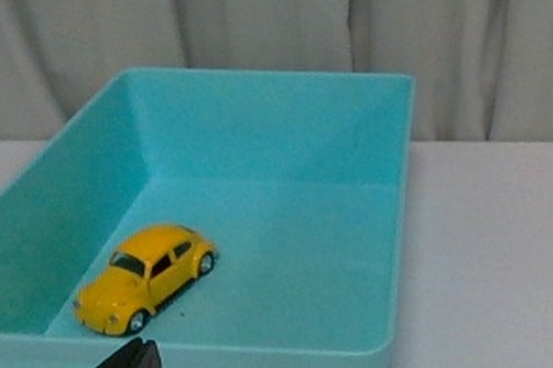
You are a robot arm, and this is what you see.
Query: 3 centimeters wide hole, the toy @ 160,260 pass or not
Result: no
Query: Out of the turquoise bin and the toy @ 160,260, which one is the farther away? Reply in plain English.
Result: The farther one is the turquoise bin.
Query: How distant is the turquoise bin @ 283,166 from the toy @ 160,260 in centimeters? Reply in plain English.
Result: Just about 16.8 centimeters.
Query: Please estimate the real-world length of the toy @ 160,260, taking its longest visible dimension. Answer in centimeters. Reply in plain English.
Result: Looks like 8.9 centimeters.
